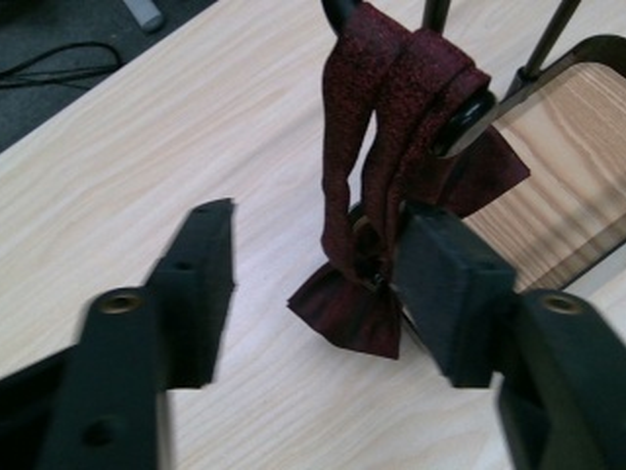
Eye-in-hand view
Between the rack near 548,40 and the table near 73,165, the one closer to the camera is the rack.
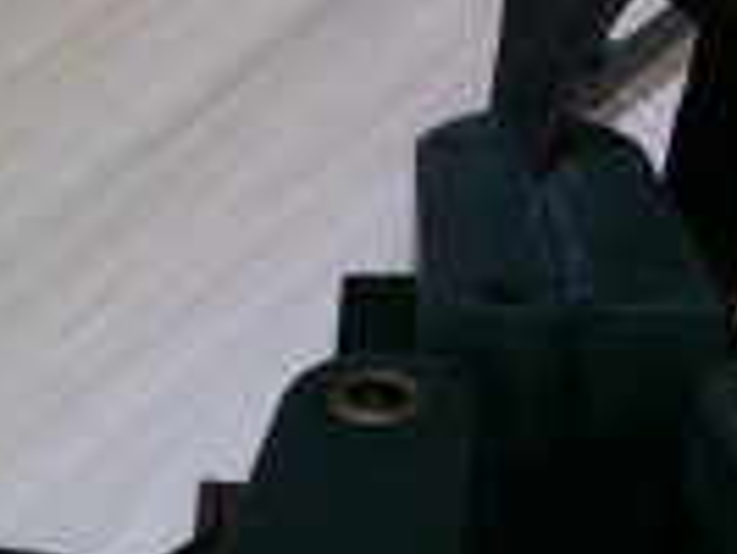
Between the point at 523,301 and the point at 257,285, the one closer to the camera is the point at 523,301.
